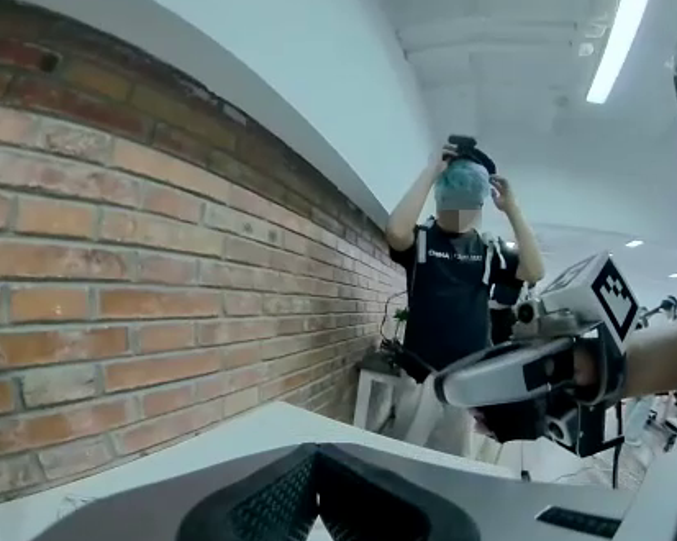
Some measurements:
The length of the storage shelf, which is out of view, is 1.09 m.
What is the distance between the standing bystander at 456,276 and pixel 382,176, measured point to point? Tell me briefly. Answer: 456 millimeters
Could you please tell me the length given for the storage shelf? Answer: 1.09 m
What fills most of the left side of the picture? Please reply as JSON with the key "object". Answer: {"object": "brick wall"}
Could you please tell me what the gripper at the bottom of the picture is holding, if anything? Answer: Nothing; it looks empty.
how far away is pixel 233,169 from the camera in this shot
Tell me briefly. Answer: 493 millimeters, roughly.
Find which of pixel 153,458 and pixel 220,197 lies farther from the camera. Answer in a sentence. Answer: Pixel 220,197 is the farther one.
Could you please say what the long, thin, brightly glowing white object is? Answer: A ceiling light.
Along the viewing direction, how far away is the standing bystander at 456,276? Answer in a sentence. Answer: It's about 824 millimeters away.
